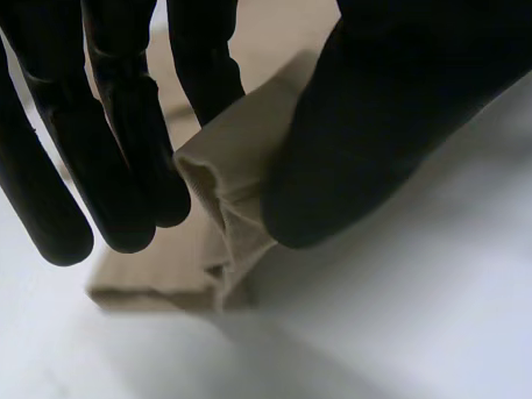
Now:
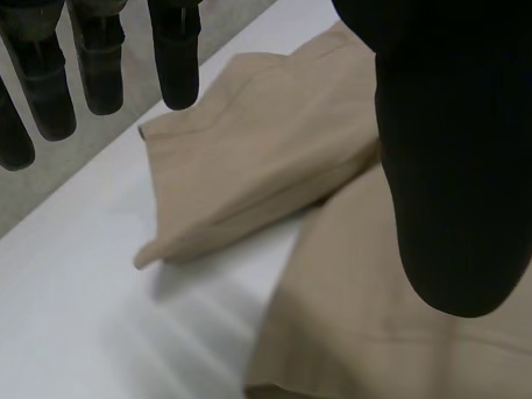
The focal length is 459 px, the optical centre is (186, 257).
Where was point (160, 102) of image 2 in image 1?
hidden
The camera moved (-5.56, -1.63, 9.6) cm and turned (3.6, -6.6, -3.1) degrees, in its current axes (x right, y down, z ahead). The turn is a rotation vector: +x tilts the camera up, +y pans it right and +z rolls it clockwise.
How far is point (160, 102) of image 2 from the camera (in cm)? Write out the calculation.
Match in image 1: hidden, so can't triangulate
Depth by eye ≈ 72.7 cm
